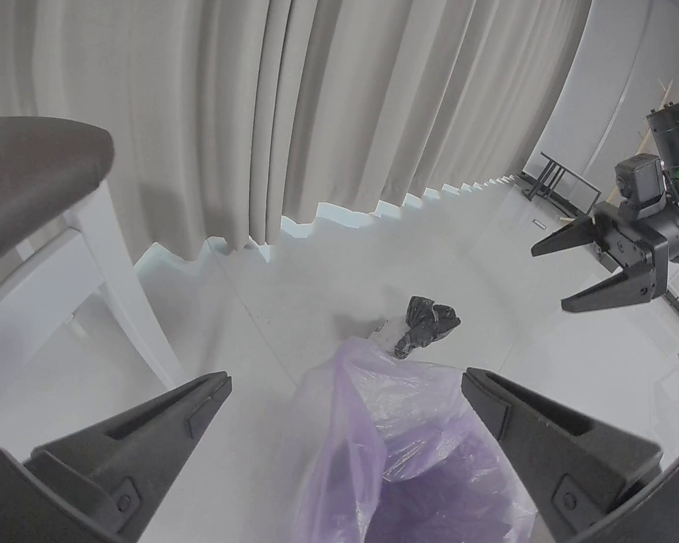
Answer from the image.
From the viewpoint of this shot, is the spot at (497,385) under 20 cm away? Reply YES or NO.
YES
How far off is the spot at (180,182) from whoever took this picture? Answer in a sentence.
From the lens, the spot at (180,182) is about 42.4 cm away.
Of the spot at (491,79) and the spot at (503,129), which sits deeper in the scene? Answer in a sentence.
Between the spot at (491,79) and the spot at (503,129), the more distant from the lens is the spot at (503,129).
